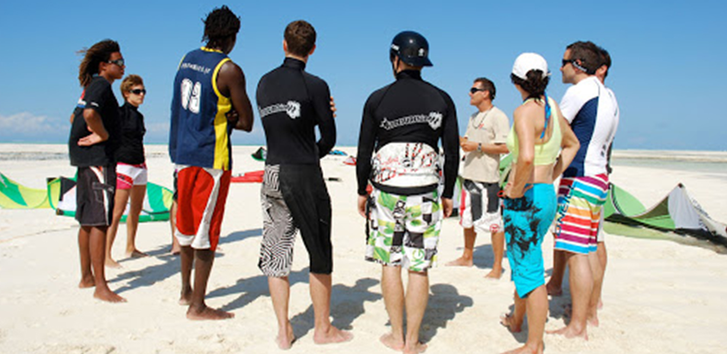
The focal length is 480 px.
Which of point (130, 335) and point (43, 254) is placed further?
point (43, 254)

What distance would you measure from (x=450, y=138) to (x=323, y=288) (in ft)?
4.78

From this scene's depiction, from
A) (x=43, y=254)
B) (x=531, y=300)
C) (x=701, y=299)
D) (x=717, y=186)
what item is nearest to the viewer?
(x=531, y=300)

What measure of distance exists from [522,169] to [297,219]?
1625 mm

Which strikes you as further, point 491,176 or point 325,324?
point 491,176

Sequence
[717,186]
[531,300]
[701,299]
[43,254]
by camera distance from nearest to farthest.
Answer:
1. [531,300]
2. [701,299]
3. [43,254]
4. [717,186]

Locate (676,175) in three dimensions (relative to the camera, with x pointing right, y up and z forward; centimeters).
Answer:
(1229, 7, 1898)

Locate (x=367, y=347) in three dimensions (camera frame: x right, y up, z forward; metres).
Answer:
(0.03, -1.28, 3.62)

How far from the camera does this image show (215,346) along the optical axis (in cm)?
351

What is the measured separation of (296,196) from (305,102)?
26.9 inches

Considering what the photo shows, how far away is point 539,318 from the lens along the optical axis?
11.0 feet

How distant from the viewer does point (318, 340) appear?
3617mm

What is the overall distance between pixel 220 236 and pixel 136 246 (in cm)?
129

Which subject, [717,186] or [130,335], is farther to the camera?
[717,186]

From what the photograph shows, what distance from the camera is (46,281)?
16.3 feet

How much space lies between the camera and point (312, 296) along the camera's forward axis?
12.0 feet

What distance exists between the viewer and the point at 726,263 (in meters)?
6.28

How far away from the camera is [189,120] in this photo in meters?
3.85

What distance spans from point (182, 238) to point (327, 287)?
4.36 feet

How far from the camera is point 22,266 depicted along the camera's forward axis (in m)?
5.46

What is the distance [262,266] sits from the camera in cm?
362

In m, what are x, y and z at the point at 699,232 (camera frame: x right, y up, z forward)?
(5.19, -0.85, 7.47)

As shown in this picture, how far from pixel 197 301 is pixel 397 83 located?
7.91 ft
